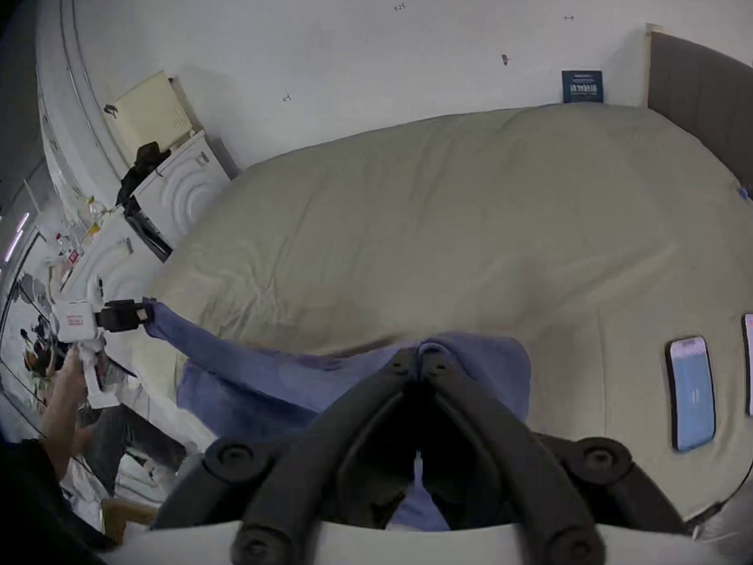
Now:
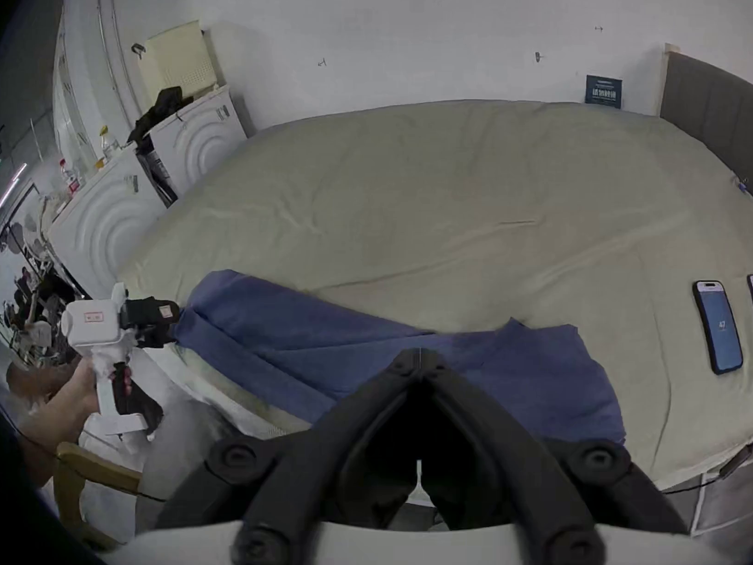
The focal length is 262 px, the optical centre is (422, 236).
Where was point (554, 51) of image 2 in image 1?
[521, 51]
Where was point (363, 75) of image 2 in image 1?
[329, 105]
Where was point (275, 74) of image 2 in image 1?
[246, 113]
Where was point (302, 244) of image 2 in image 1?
[267, 319]
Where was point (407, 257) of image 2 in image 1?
[351, 338]
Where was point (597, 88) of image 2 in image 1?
[575, 84]
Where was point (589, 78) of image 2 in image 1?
[564, 74]
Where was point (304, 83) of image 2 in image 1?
[274, 120]
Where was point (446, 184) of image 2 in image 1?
[395, 243]
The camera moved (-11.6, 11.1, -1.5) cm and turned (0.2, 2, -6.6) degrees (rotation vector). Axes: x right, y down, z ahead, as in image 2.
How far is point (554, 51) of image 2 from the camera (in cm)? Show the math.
In image 1: (521, 51)
Lens distortion: too large to triangulate
Depth: about 81.1 cm
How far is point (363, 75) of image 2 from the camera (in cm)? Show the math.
In image 1: (329, 105)
Lens distortion: too large to triangulate
Depth: about 105.4 cm
